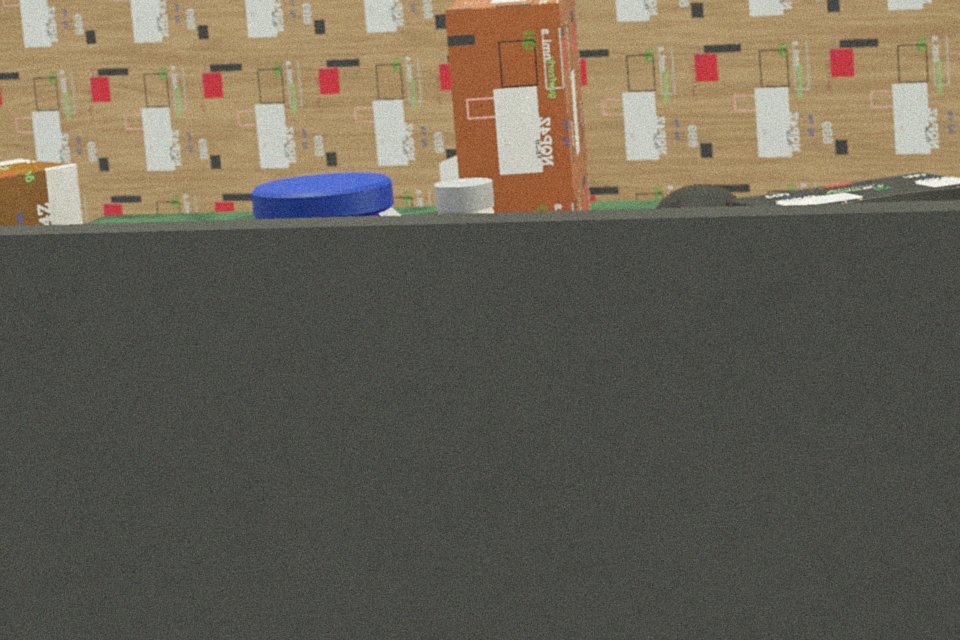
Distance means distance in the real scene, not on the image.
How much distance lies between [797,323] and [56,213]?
0.844 meters

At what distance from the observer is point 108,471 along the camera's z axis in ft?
3.211

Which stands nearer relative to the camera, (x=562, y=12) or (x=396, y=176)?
(x=562, y=12)

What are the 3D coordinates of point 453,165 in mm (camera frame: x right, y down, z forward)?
(-43, -248, 4675)

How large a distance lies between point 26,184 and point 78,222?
0.136 ft

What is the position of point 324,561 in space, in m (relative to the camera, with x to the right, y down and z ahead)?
(-0.051, 0.080, 0.958)

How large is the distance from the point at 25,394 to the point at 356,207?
0.440 m

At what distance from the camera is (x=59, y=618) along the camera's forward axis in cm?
99.7

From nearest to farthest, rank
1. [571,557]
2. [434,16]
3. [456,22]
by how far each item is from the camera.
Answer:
[571,557] → [456,22] → [434,16]

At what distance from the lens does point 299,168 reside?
5040 mm

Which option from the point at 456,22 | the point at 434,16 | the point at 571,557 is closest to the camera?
the point at 571,557

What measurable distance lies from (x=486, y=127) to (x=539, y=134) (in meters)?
0.030

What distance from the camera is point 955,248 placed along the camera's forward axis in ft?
2.845

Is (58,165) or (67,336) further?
(58,165)

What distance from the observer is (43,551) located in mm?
993

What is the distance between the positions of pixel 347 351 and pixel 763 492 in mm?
143

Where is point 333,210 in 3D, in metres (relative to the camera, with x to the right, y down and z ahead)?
(-0.071, -0.053, 1.403)

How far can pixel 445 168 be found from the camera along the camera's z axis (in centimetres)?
468.0

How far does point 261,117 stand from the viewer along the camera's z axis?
5.050 metres

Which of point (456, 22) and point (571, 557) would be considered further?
point (456, 22)

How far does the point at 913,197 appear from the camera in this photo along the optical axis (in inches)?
57.68

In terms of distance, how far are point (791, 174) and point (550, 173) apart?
310.4cm

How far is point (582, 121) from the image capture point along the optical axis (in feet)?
5.727
